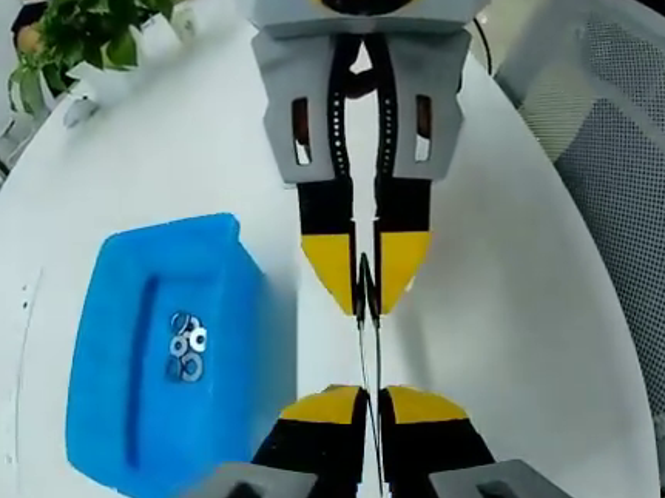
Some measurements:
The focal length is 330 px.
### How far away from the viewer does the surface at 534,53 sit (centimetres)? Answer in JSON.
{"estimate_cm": 24.5}

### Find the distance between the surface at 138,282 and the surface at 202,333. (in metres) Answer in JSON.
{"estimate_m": 0.080}

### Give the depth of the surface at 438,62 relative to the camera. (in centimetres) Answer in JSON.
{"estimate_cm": 10.3}

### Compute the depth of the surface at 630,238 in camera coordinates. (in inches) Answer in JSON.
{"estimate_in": 7.3}

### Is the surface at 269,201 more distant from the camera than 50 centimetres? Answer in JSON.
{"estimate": false}

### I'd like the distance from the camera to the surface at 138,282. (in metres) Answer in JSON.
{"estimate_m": 0.227}

